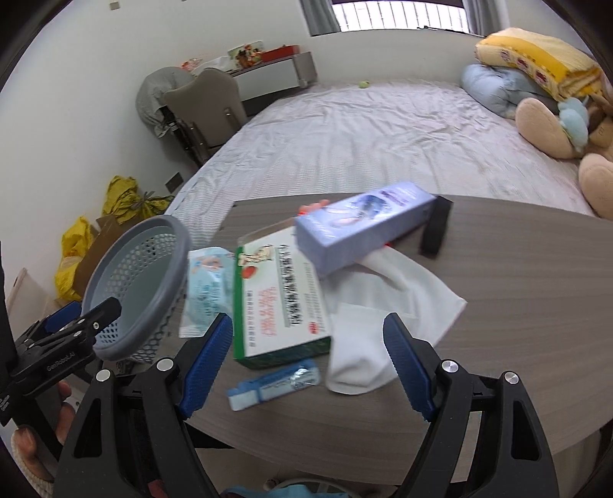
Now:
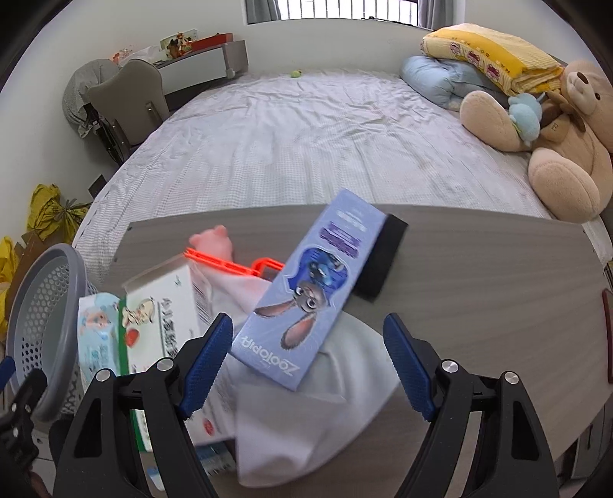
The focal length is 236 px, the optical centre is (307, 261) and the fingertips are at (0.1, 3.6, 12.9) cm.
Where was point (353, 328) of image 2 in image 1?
[420, 273]
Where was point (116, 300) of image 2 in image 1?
[227, 252]
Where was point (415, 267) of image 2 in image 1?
[466, 238]
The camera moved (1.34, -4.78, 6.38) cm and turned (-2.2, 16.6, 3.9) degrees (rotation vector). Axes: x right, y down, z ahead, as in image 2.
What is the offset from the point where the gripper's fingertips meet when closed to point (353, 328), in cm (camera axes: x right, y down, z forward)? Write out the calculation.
Same point in image 1: (420, 273)
Lens distortion: small
With the camera's turn undone = (420, 273) rotated by (2.2, -16.6, -3.9) degrees = (345, 258)
Shift in y = 258 − 328 = -70 px
Pixels from centre = 258 − 261 = -3 px
Depth = (focal length × move down − pixels from centre × move ahead) ÷ shift = (236 × (-4.78) − (-3) × 6.38) ÷ (-70) = (-1128.08 − (-19.14)) ÷ (-70) = -1108.94 ÷ (-70) = 15.8 cm
Right of the camera ≈ 3.2 cm
Down from the camera ≈ 4.7 cm
From the fingertips = (right, down, depth) − fingertips = (3.2, 4.7, 15.8) − (0.1, 3.6, 12.9) = (3.1, 1.1, 2.9) cm
Is that point where the fingertips would close? no
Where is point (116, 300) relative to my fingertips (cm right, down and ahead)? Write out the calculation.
Same point in image 1: (227, 252)
Lens distortion: too large to triangulate
Estimated depth ≈ 16.2 cm
Right of the camera ≈ -17.6 cm
Down from the camera ≈ 3.6 cm
From the fingertips = (right, down, depth) − fingertips = (-17.6, 3.6, 16.2) − (0.1, 3.6, 12.9) = (-17.7, 0.0, 3.3) cm
Is that point where the fingertips would close? no
